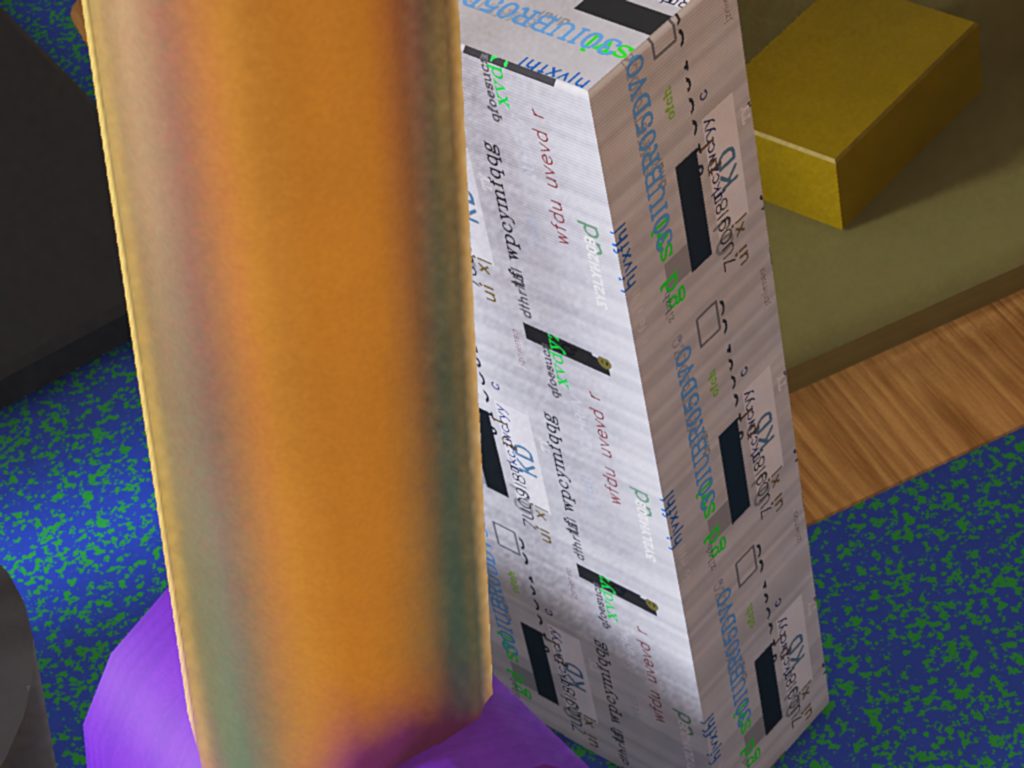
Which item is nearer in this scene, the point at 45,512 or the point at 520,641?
the point at 520,641

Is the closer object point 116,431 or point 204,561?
point 204,561

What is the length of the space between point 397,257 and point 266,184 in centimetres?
1.9

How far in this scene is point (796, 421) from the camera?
1.956ft

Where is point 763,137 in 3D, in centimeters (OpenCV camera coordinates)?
(6.0, -5.9, 62.6)

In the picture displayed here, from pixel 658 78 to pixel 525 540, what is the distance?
0.120m

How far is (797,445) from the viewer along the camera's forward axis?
0.591m

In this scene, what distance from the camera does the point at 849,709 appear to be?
53.5 centimetres

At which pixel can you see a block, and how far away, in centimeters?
(856, 100), 63.0 centimeters

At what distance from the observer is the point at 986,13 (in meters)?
0.682

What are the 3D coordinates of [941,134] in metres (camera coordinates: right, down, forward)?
(0.106, -0.062, 0.650)

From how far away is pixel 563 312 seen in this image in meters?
0.438

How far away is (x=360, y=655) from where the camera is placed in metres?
0.318

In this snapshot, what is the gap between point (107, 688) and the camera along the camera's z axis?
0.361 metres

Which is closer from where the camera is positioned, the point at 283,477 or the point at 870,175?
the point at 283,477

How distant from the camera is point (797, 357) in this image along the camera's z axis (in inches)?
23.64

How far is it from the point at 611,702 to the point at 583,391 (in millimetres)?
91
